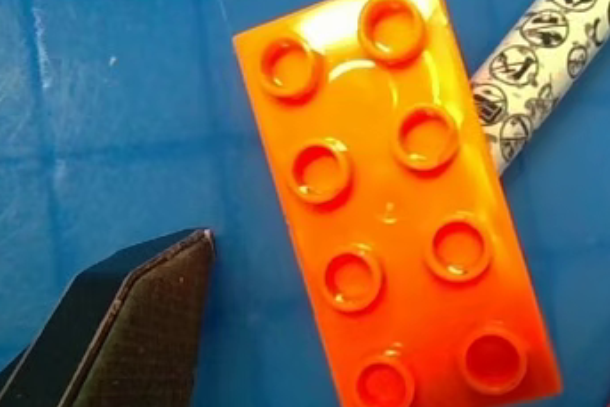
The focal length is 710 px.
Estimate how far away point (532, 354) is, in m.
0.096
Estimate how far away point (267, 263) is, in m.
0.110
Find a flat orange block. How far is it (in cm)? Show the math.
Location: (397, 203)
Opposite edges: (292, 239), (498, 176)
Span in pixels = sqrt((498 - 292)^2 + (239 - 176)^2) = 215 px
Real span ≈ 3.0 cm
Depth = focal length * real span / span in pixels = 710 * 3.0 / 215 = 9.9 cm
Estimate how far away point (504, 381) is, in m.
0.095
